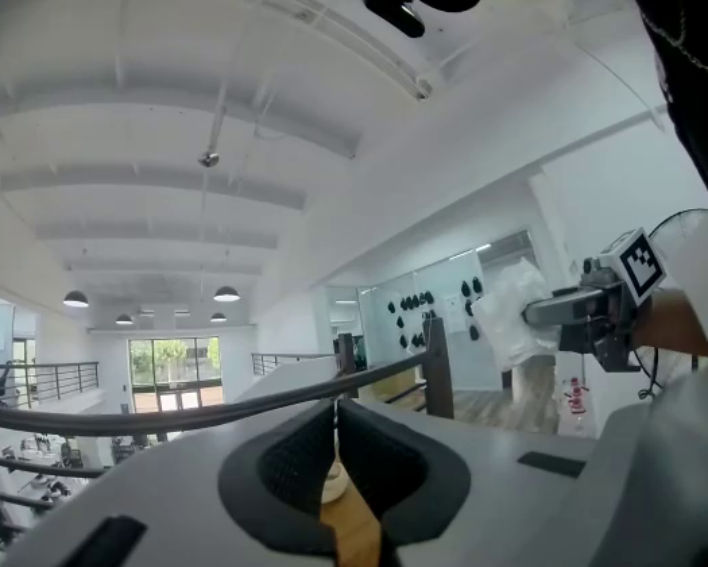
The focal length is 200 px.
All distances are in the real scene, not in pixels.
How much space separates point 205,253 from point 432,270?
16.265ft

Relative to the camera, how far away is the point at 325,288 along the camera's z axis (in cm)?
394.0

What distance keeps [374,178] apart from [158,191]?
3.193 meters

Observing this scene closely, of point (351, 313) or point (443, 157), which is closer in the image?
point (443, 157)

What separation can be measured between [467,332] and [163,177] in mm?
5259

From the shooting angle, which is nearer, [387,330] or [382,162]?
[382,162]

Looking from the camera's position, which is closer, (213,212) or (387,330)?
(213,212)

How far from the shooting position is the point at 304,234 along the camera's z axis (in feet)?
11.551

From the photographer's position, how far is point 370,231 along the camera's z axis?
2298mm

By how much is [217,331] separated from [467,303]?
6.640 m

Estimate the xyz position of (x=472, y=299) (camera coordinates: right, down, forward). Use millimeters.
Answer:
(1947, 227, 3134)

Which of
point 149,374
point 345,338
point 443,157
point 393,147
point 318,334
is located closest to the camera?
point 443,157

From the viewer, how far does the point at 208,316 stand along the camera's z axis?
5.376 metres

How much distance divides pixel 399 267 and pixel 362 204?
1.802 metres

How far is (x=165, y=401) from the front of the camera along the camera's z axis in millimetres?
4464

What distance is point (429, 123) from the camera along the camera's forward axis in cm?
171.8

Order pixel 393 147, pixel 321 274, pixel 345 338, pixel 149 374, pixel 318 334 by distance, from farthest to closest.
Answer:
pixel 149 374 → pixel 318 334 → pixel 321 274 → pixel 345 338 → pixel 393 147

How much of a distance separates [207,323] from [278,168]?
522.4 centimetres

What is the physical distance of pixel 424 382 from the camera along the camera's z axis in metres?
1.386

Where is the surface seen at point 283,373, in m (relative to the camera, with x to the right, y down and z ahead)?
(-0.770, 0.996, 2.041)

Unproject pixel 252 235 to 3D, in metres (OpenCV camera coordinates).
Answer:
(-2.247, -1.115, 4.217)

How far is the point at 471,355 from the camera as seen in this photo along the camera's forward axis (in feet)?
10.073

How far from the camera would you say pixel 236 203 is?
10.150 feet
